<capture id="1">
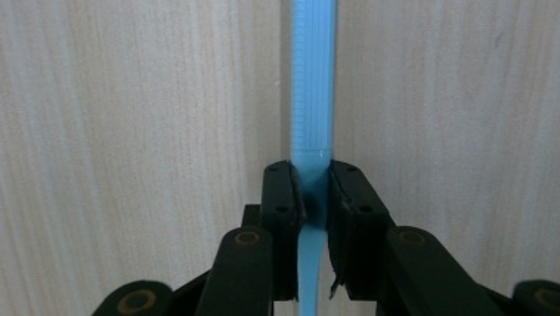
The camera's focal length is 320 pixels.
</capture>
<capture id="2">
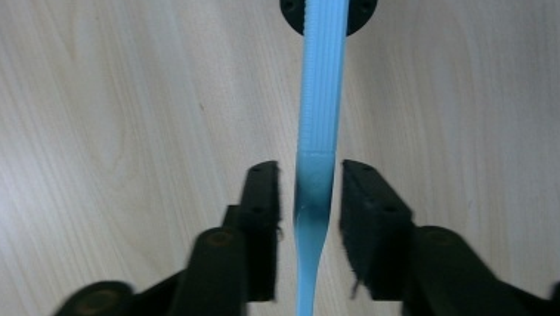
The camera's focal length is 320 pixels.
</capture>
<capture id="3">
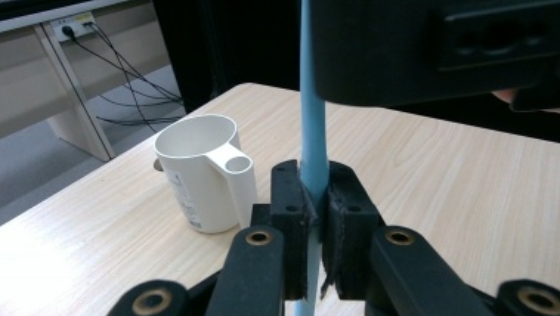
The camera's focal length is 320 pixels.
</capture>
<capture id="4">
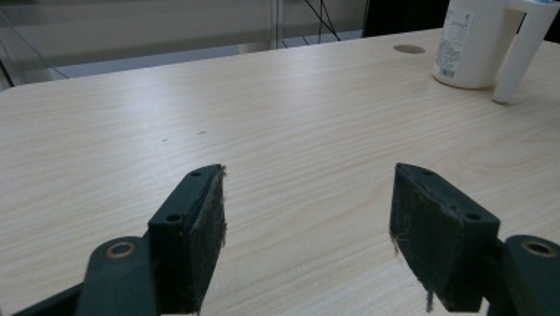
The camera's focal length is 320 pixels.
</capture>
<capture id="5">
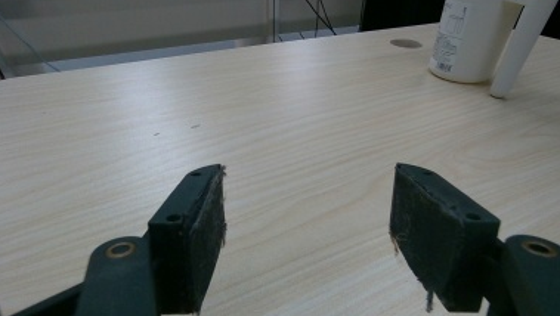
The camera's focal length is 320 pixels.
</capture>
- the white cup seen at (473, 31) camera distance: 33.0 cm
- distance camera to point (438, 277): 7.6 cm
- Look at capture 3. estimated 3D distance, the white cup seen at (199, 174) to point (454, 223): 23.7 cm
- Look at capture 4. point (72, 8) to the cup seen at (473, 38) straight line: 136.2 cm
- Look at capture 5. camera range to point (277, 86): 35.5 cm
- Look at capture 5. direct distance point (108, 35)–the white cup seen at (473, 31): 135.8 cm
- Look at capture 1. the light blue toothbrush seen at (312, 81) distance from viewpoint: 8.6 cm
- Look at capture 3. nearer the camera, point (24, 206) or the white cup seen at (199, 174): the white cup seen at (199, 174)
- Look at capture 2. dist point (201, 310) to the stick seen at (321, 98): 5.7 cm
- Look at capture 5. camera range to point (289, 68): 40.1 cm
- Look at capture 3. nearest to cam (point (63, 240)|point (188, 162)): point (188, 162)
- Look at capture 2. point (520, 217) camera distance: 16.8 cm
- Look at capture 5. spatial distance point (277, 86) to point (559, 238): 27.1 cm
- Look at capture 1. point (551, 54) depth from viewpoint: 10.0 cm
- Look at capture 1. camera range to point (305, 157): 8.9 cm
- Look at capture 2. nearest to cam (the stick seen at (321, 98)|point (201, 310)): point (201, 310)
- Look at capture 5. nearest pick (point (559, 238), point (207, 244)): point (207, 244)
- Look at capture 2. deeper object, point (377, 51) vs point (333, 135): point (377, 51)
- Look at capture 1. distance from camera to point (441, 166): 10.8 cm
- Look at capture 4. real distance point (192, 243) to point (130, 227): 14.3 cm
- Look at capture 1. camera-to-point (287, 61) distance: 9.6 cm
